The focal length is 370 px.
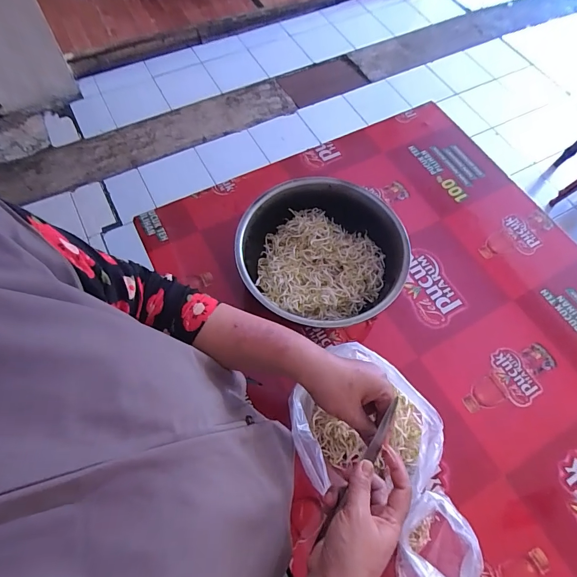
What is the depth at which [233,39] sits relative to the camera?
2.12 meters

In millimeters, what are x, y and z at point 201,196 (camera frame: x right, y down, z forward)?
(-191, -202, 801)

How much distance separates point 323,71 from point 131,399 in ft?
7.63

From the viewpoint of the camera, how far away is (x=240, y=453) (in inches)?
12.58

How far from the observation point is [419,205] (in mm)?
810

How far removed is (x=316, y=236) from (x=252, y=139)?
1.43 meters

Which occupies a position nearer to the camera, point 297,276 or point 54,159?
point 297,276

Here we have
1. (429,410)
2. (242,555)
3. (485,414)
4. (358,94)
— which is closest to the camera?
(242,555)

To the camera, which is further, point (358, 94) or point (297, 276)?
point (358, 94)

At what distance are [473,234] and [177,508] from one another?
76.1 cm

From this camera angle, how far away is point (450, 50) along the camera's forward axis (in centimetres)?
211.1

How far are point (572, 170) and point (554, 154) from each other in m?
0.13

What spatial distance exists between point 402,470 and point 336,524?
0.09 meters

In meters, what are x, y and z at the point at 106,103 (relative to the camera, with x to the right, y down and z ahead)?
(-0.993, -1.007, 1.998)

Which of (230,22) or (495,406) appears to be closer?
(495,406)

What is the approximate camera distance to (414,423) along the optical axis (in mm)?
579

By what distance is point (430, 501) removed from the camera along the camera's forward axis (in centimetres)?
46.8

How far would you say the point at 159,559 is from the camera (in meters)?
0.21

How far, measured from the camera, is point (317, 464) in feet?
1.68

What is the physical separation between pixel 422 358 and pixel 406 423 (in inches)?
5.44

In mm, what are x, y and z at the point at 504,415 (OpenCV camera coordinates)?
(368, 217, 626)

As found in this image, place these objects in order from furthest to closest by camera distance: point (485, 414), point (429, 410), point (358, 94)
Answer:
point (358, 94)
point (485, 414)
point (429, 410)

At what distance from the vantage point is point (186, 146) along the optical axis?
1839 millimetres
